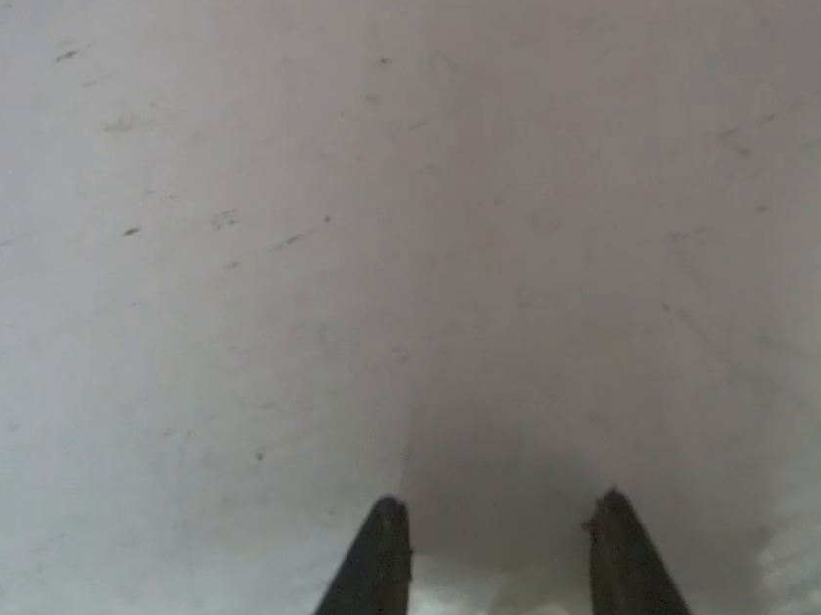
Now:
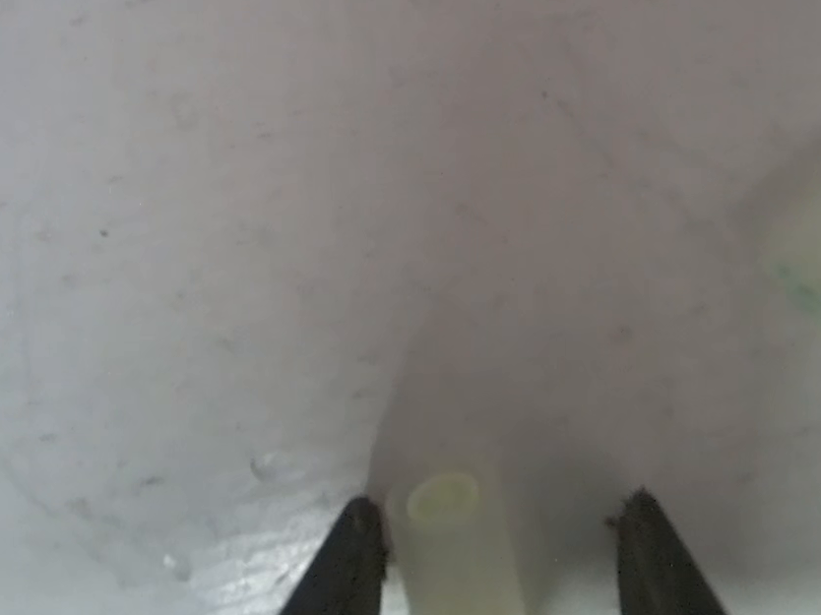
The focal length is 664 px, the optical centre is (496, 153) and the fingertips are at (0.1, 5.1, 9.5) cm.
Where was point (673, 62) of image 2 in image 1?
[790, 270]
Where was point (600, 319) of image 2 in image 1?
[737, 522]
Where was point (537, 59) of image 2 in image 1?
[653, 273]
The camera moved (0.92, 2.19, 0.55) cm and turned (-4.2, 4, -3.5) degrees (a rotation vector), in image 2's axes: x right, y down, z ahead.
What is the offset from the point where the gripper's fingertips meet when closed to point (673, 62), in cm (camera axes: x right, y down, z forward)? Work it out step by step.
Same point in image 1: (790, 270)
Lens distortion: small, but non-square pixels can throw off triangulation
Depth by eye ≈ 8.8 cm
Right of the camera = (x − centre x) × depth ÷ focal length = (673 − 496) × 8.8 ÷ 664 = 2.3 cm
Down from the camera = (y − centre y) × depth ÷ focal length = (62 − 153) × 8.8 ÷ 664 = -1.2 cm
From the fingertips = (right, down, depth) − fingertips = (2.3, -1.2, 8.8) − (0.1, 5.1, 9.5) = (2.2, -6.3, -0.7) cm
If I closed now, would that point be between the fingertips? no
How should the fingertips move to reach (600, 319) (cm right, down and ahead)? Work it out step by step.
Same point in image 1: (737, 522)
Lens distortion: small, but non-square pixels can throw off triangulation
Depth by eye ≈ 9.3 cm
Right of the camera = (x − centre x) × depth ÷ focal length = (600 − 496) × 9.3 ÷ 664 = 1.5 cm
Down from the camera = (y − centre y) × depth ÷ focal length = (319 − 153) × 9.3 ÷ 664 = 2.3 cm
From the fingertips = (right, down, depth) − fingertips = (1.5, 2.3, 9.3) − (0.1, 5.1, 9.5) = (1.4, -2.8, -0.2) cm
If I closed now, would that point be between the fingertips? no
